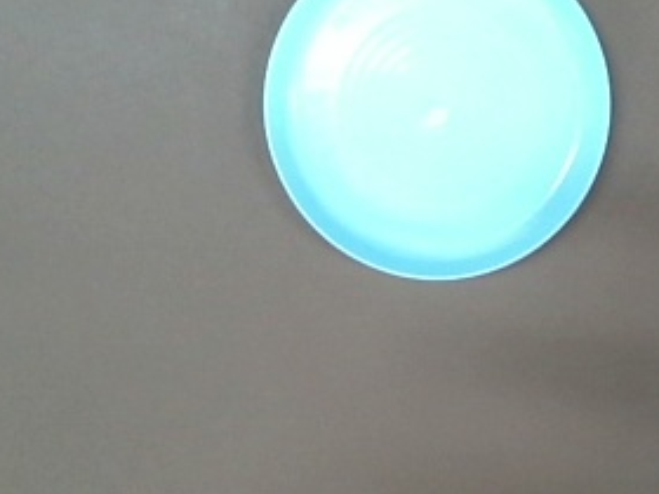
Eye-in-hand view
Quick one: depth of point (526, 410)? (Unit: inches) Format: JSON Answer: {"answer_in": 20.6}
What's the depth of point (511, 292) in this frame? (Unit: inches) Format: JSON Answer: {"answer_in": 20.2}
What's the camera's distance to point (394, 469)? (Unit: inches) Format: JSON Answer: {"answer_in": 21.3}
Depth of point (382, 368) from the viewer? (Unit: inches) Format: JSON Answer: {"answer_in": 21.0}
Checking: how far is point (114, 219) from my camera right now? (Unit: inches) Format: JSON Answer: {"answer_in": 21.4}
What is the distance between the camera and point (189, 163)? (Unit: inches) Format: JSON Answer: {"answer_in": 20.9}
